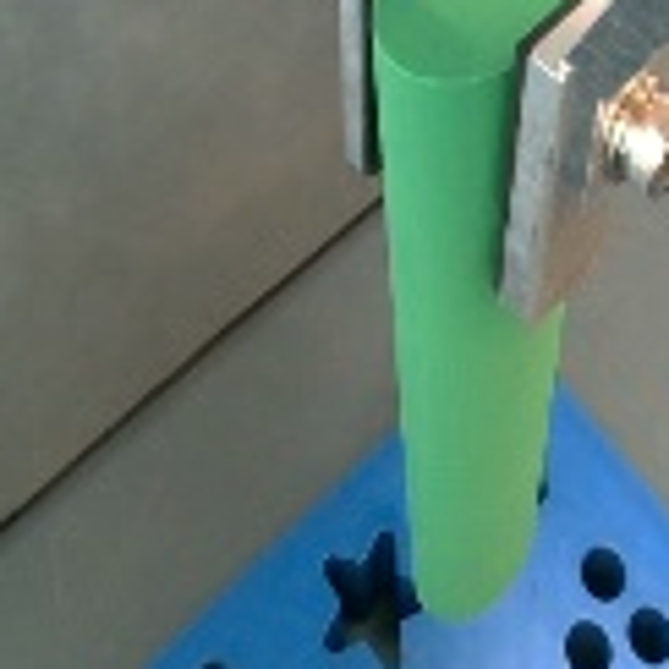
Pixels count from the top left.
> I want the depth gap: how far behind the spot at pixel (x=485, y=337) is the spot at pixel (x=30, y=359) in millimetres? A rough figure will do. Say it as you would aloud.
Two hundred sixty-seven millimetres
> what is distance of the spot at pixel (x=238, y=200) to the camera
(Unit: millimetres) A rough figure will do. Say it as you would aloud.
Four hundred sixty-one millimetres
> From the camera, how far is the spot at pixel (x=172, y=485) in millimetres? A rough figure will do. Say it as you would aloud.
Four hundred thirty-two millimetres
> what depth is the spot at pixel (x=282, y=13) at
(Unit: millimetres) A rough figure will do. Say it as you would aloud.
Four hundred sixty-two millimetres
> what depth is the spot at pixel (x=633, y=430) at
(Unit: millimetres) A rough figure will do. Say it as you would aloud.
Four hundred twenty-eight millimetres
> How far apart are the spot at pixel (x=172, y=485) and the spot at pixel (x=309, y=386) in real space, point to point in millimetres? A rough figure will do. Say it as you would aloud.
Seventy-nine millimetres
